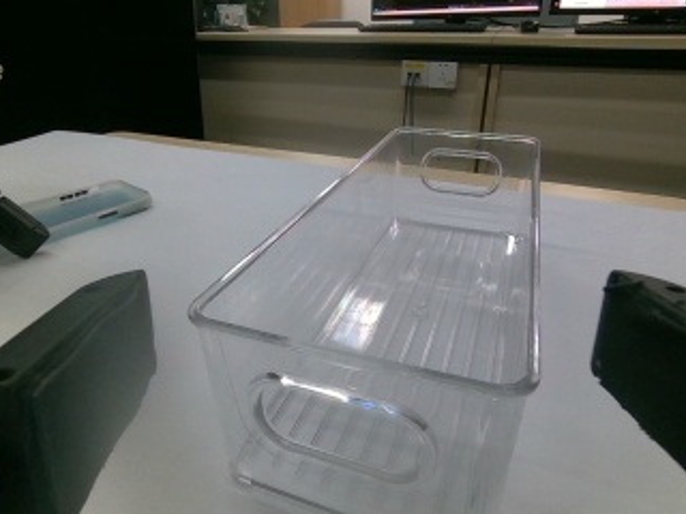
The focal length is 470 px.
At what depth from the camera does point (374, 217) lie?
0.317 m

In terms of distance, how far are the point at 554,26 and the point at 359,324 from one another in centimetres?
163.9

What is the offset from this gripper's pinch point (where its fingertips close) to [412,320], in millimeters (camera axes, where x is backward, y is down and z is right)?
(-148, 29, 33)

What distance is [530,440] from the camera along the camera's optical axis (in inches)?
7.47

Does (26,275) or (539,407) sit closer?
(539,407)

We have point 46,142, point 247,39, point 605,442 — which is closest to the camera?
point 605,442

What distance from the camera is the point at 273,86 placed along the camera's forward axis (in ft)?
5.388

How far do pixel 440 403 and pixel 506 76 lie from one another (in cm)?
147.7

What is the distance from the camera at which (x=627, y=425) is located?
196mm

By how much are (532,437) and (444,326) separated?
7.7 cm

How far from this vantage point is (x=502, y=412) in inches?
4.50

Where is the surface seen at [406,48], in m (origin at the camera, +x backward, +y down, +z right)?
(-1.119, -0.502, 0.151)

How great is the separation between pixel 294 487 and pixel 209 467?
3.6cm

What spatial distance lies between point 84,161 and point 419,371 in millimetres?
537

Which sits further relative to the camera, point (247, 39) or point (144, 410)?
point (247, 39)

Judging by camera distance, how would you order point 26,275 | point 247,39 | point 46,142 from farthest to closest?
point 247,39 → point 46,142 → point 26,275

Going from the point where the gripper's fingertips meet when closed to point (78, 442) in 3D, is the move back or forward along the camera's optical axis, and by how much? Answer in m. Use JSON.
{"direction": "back", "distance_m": 0.048}

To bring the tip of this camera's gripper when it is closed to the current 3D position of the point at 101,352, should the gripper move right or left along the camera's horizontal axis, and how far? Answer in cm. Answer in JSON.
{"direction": "left", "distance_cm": 4.3}

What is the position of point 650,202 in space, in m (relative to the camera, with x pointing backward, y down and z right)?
(-0.464, -0.054, 0.302)

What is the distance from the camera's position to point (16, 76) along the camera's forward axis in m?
0.963

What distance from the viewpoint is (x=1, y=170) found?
505 millimetres

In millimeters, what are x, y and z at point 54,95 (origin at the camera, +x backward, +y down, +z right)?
(-1065, -380, -677)

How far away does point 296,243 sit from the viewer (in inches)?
7.96

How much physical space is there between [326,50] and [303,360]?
1.217 metres

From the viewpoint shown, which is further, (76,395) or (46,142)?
(46,142)

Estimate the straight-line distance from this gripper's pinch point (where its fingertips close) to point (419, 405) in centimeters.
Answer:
3.7

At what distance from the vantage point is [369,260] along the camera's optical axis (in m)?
0.316
